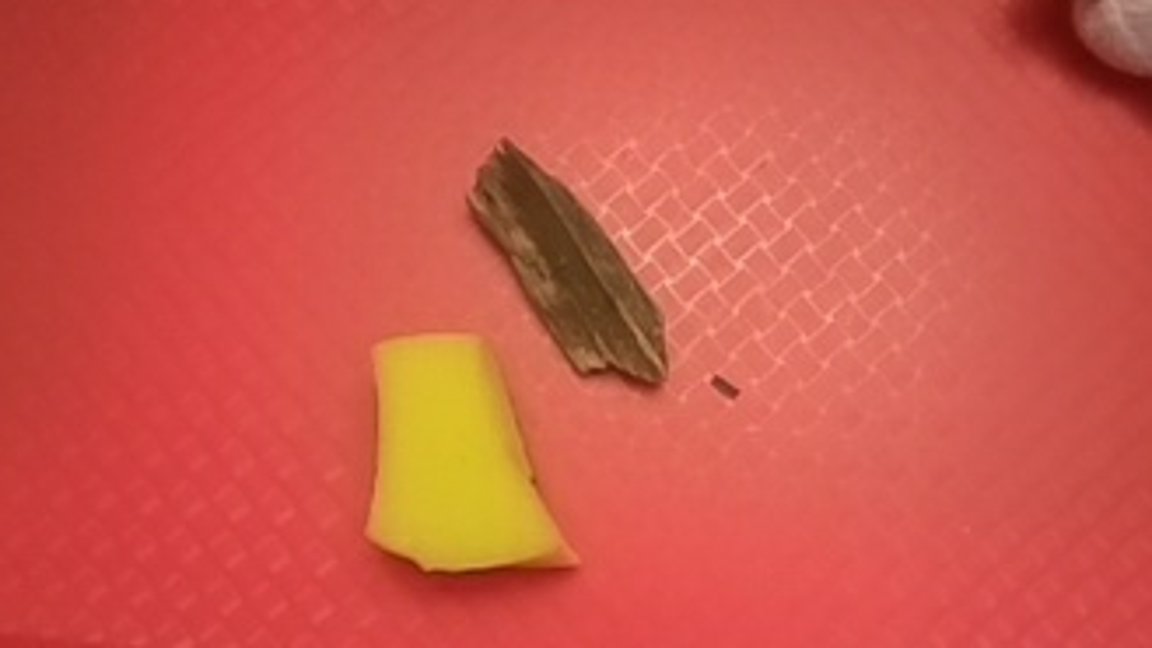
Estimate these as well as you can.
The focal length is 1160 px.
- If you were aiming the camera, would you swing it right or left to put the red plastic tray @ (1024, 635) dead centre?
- right
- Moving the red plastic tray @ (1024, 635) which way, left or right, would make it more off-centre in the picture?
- right
